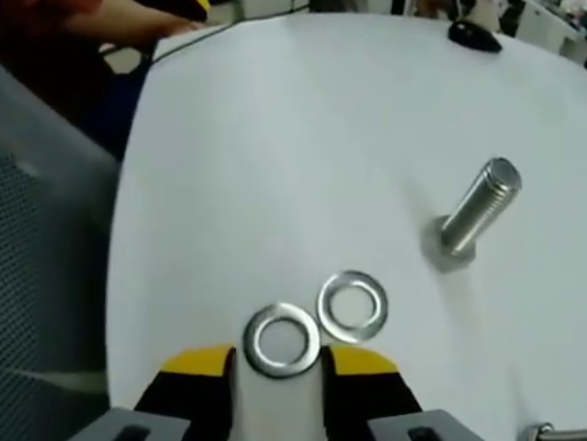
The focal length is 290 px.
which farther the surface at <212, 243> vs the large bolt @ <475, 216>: the surface at <212, 243>
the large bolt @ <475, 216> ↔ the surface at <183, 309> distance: 148 millimetres
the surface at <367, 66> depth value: 260 millimetres
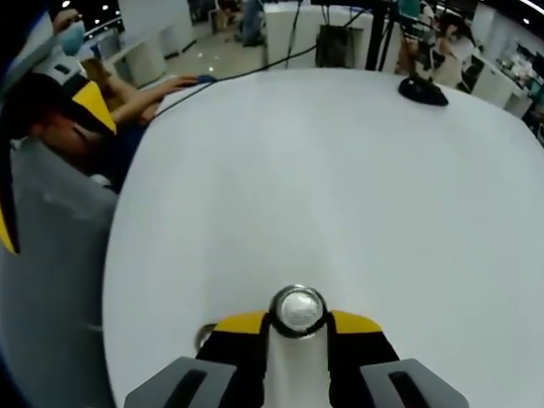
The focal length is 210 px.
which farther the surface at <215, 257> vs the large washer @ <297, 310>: the surface at <215, 257>
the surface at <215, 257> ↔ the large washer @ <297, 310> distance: 102 millimetres
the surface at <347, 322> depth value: 81 millimetres
